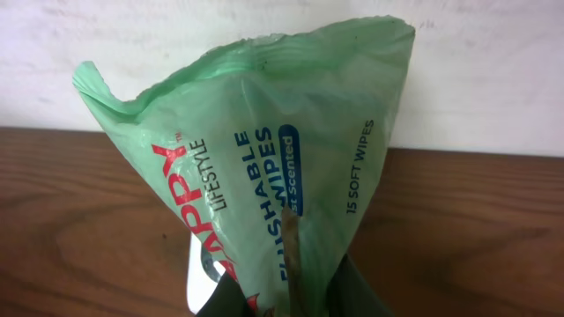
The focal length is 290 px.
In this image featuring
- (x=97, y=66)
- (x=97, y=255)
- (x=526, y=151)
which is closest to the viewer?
(x=97, y=66)

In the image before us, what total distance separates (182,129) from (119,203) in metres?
0.23

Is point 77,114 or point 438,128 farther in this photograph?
point 77,114

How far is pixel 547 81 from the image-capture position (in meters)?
0.18

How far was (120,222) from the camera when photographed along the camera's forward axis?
0.24 m

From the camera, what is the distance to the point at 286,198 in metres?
0.06

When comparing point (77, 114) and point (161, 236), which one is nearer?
point (161, 236)

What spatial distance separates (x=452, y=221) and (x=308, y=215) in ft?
0.73

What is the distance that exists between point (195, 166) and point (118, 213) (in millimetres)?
225

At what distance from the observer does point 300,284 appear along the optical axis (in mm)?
59

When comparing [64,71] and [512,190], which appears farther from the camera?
[512,190]

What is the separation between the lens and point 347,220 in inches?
2.62

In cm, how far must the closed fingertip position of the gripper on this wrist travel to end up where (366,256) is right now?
15.4

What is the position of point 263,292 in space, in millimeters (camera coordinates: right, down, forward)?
(-4, 29, 62)

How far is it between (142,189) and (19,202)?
0.11 m

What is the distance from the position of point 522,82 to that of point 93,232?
0.34 meters

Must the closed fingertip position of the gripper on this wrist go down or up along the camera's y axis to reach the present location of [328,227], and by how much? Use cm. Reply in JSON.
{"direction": "up", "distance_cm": 1.9}

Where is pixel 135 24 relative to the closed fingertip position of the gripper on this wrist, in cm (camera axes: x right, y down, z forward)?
(-8.8, -11.7, 7.9)

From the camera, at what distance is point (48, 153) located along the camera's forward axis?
28.0cm

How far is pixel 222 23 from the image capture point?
0.550ft

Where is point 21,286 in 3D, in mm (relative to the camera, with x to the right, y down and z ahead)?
(-202, 101, 222)

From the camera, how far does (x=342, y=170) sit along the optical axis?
70mm

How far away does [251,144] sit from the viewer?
0.219 ft

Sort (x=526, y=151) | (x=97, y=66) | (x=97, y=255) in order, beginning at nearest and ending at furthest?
(x=97, y=66), (x=97, y=255), (x=526, y=151)

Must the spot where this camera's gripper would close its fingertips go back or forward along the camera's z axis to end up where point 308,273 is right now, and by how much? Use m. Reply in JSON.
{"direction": "back", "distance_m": 0.035}

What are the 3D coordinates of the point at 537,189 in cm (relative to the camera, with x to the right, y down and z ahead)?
(22.4, 2.8, 24.6)

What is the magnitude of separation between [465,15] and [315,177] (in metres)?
0.14
